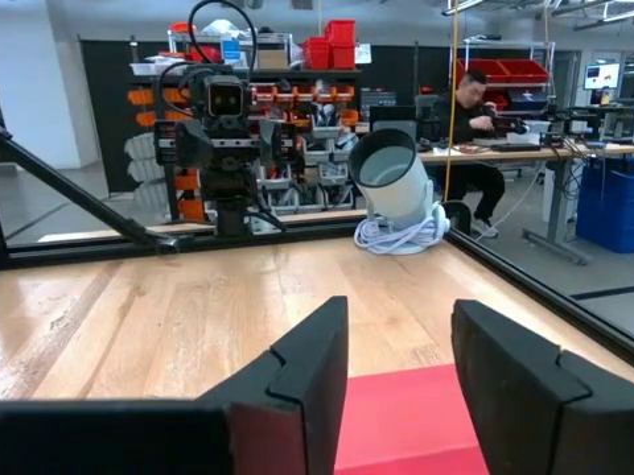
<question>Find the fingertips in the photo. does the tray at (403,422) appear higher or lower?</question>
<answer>Lower.</answer>
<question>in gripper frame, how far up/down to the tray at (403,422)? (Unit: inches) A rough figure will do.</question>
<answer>Down: 8 in.</answer>
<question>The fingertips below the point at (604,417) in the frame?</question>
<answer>No.</answer>
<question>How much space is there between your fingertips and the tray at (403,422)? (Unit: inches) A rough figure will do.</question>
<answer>Approximately 10 in.</answer>
